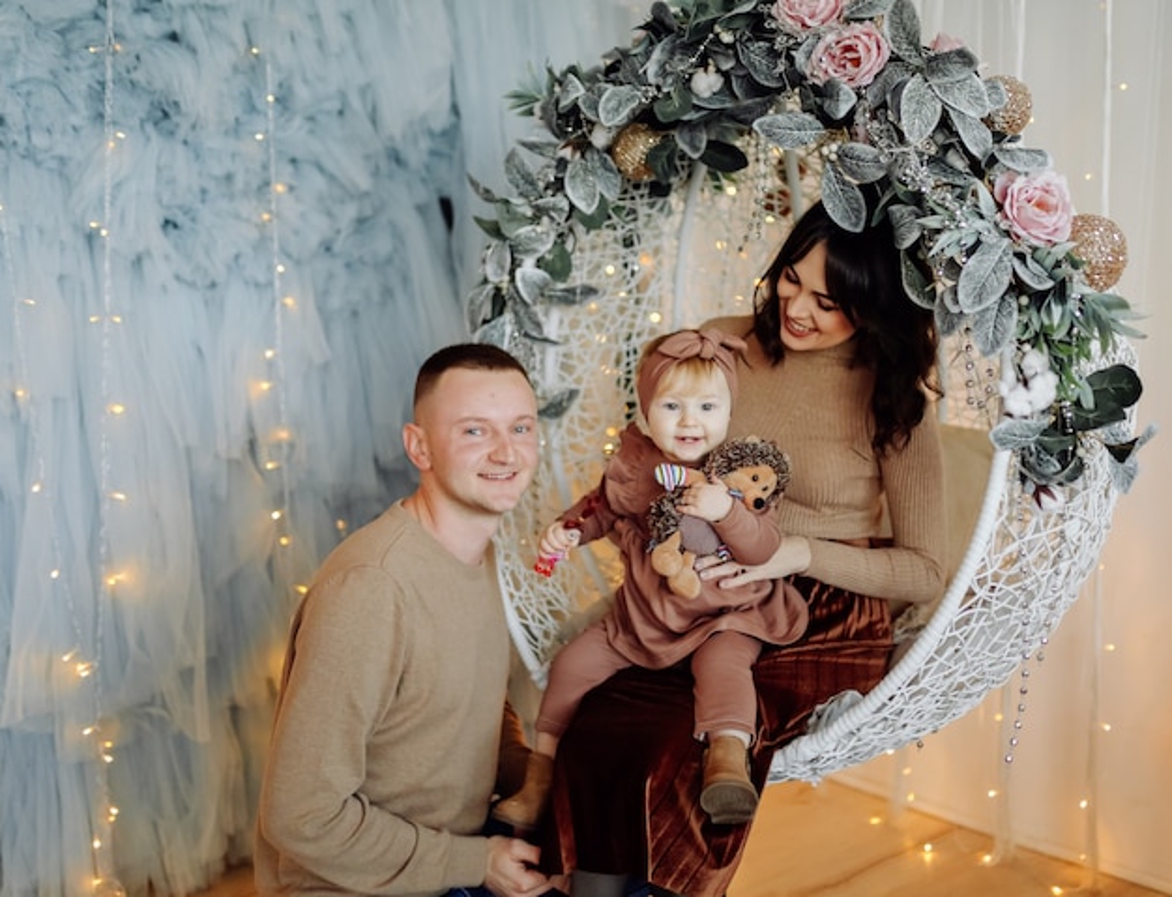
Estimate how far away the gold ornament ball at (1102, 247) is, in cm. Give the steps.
Edges: (1082, 213), (1112, 288)
Actual size ≈ 11.7 cm
Size in the image = √((1112 - 1082)² + (288 - 213)²) = 81 px
Focal length ≈ 1220 px
Depth = focal length · actual size / size in the image = 1220 · 11.7 / 81 = 176.2 cm
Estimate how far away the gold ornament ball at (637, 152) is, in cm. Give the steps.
Edges: (635, 123), (635, 182)
Actual size ≈ 10.4 cm
Size in the image = 182 - 123 = 59 px
Depth = focal length · actual size / size in the image = 1220 · 10.4 / 59 = 215.1 cm
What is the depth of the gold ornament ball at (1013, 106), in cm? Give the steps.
Edges: (1009, 75), (1009, 136)
Actual size ≈ 9.1 cm
Size in the image = 136 - 75 = 61 px
Depth = focal length · actual size / size in the image = 1220 · 9.1 / 61 = 182.0 cm
